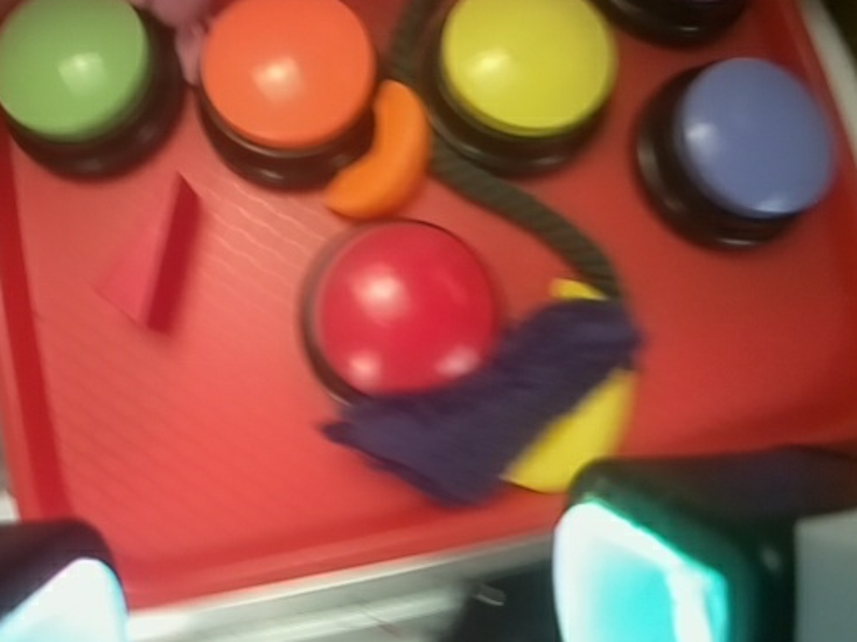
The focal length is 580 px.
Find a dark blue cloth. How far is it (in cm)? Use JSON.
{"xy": [449, 440], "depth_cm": 21.1}
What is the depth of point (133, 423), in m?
0.254
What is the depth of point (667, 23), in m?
0.255
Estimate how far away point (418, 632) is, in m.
0.244
